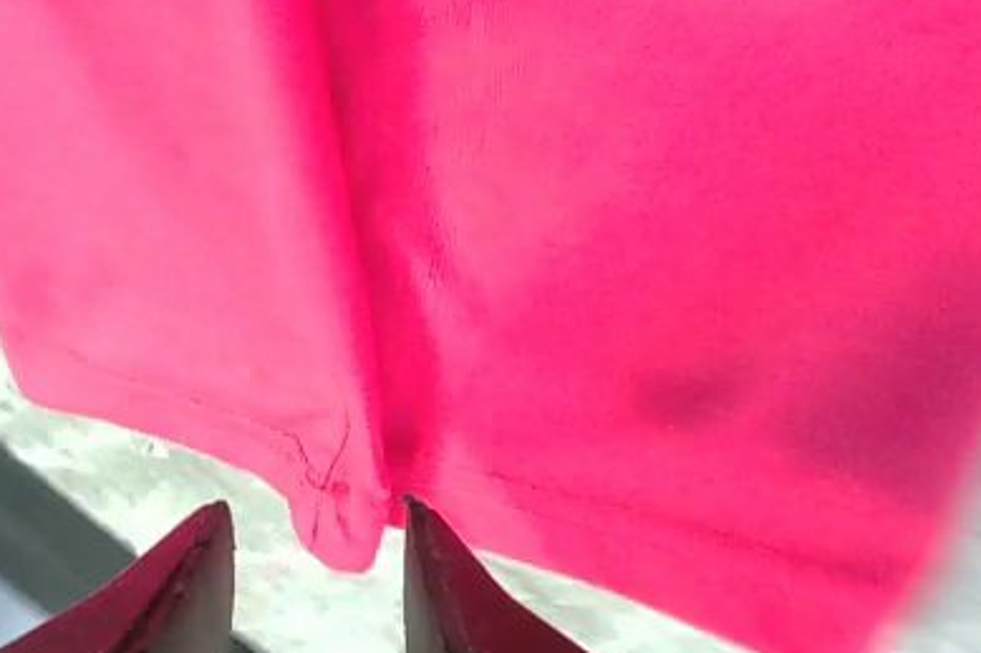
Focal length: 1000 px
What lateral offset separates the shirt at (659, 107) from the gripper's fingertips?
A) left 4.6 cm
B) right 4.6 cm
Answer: B
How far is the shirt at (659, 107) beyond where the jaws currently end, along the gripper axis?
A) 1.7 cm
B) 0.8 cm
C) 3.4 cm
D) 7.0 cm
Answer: C
